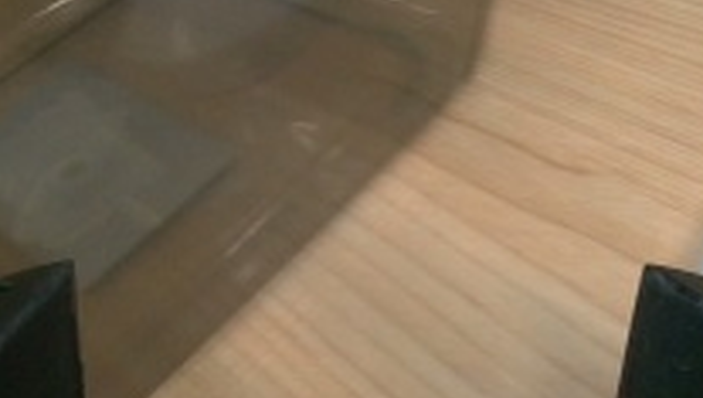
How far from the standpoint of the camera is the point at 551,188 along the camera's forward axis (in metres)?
0.168

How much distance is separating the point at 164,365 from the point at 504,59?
0.383 feet

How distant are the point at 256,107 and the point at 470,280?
7.6cm

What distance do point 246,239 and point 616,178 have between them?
0.082m

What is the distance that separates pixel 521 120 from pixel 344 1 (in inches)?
2.74

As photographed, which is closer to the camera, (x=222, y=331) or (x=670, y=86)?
(x=222, y=331)

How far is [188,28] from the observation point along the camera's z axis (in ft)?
0.727

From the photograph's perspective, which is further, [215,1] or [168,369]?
[215,1]

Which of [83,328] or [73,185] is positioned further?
[73,185]

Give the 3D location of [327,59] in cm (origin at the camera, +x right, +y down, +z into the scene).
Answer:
(-0.7, -3.7, 20.6)

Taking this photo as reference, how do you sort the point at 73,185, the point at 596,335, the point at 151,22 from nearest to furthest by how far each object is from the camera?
the point at 596,335, the point at 73,185, the point at 151,22

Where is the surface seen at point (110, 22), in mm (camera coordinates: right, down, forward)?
(-74, -54, 227)

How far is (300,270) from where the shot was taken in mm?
158

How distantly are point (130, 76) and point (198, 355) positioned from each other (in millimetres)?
97

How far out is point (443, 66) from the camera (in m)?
0.199

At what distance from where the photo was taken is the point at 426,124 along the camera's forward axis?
18.5 centimetres

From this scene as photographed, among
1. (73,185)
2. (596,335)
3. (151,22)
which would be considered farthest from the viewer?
(151,22)

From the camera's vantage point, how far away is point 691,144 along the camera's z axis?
6.85 inches

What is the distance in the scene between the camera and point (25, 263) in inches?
6.49

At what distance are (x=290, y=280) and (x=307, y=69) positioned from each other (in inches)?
2.77

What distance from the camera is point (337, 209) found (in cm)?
16.9

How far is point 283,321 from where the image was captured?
14.9 centimetres

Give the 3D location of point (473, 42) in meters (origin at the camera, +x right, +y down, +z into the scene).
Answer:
(0.032, -0.041, 0.205)
